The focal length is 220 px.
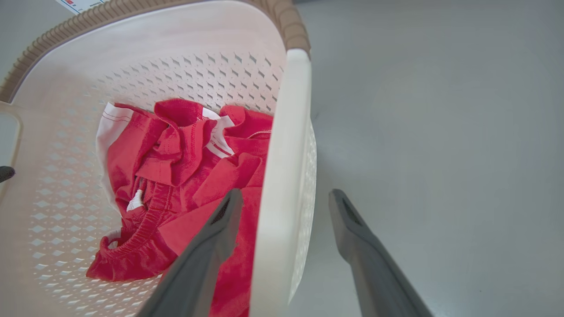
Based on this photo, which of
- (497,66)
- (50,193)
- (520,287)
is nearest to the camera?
(520,287)

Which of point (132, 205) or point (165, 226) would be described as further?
point (132, 205)

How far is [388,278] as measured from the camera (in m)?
0.064

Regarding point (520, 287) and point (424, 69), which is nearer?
point (520, 287)

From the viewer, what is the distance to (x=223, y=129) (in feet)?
0.725

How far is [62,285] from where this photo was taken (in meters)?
0.200

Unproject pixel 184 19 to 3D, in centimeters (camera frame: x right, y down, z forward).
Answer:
(-6.2, -9.1, 13.5)

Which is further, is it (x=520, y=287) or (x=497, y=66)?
(x=497, y=66)

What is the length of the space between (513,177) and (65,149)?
437mm

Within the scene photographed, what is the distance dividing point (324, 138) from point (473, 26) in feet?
0.583

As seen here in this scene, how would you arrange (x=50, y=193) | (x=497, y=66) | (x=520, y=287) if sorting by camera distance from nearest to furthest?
(x=520, y=287) < (x=497, y=66) < (x=50, y=193)

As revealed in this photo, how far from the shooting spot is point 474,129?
18.6 centimetres

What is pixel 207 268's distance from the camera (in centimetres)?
6.6

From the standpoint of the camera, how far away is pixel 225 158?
0.627 ft

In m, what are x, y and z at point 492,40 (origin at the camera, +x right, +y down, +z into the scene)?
(0.196, -0.112, 0.190)

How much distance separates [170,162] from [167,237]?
3.06 inches

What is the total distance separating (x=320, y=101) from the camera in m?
0.240

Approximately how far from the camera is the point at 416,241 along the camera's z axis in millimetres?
188

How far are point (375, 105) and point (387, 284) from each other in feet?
0.630

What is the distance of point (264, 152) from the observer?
199mm

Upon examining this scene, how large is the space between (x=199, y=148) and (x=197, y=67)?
3.07 inches

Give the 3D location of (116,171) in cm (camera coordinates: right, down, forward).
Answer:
(-19.1, 1.2, 24.7)

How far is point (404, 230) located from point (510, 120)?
0.131 m
